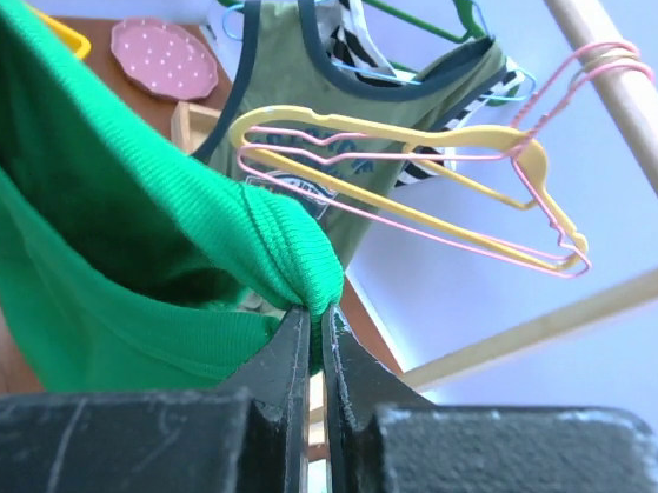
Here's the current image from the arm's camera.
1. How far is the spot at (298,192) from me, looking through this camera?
66.1 centimeters
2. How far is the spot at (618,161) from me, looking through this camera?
57.4 centimeters
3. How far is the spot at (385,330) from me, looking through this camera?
87.5 centimeters
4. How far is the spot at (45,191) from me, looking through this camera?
21.3 centimeters
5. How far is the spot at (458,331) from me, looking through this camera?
78.8 centimeters
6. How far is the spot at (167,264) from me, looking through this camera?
21.9 centimeters
